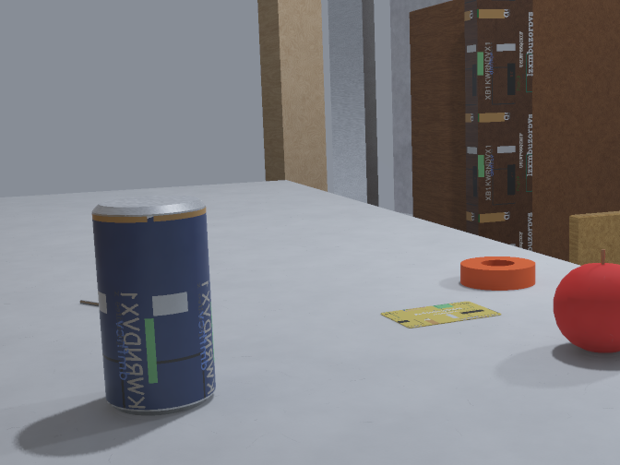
Quick one: the spot at (495, 26) or the card at (439, 314), which is farther out from the camera?
the spot at (495, 26)
In this picture, how far from the camera is the can at (154, 303) (meters)?
0.485 m
Give the range difference of the spot at (498, 288) relative to the spot at (168, 397). Use meters.
0.287 m
Please verify whether the lens is less than 0.7 m from the spot at (545, 377). True or false?
true
As seen in the photo, which lies farther from the camera: the spot at (265, 342) or the spot at (115, 287)?
the spot at (265, 342)
Along the viewing direction, how far away is the spot at (569, 309) (meters)?
0.567 m
Calculate the distance from the card at (439, 314) to the spot at (168, 397). Use meters.
0.281 m
